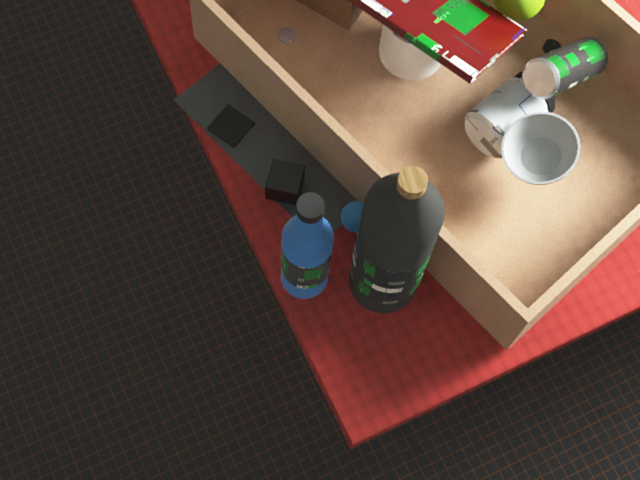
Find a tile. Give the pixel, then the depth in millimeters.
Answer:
(230, 126), 1436 millimeters

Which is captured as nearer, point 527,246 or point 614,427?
point 527,246

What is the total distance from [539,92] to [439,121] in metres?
0.153

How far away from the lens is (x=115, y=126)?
2.180 metres

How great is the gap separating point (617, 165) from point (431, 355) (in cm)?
37.0

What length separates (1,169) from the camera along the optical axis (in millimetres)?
2136

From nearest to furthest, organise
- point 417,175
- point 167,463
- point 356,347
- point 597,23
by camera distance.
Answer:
point 417,175
point 356,347
point 597,23
point 167,463

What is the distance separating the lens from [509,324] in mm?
1285

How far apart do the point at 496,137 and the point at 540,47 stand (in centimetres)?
20.4

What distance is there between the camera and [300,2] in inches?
59.54

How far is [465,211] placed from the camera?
4.630 feet

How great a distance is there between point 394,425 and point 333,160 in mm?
342

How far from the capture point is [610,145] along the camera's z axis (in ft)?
4.774

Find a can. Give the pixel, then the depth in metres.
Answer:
[565,67], 1.349 metres

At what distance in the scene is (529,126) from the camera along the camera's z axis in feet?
4.543

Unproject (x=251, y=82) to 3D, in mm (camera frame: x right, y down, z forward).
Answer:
(-91, -208, 1430)

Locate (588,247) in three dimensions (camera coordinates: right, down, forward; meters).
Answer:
(0.348, 0.010, 1.400)

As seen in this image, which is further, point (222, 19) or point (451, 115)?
point (451, 115)

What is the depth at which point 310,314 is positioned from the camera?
1355mm
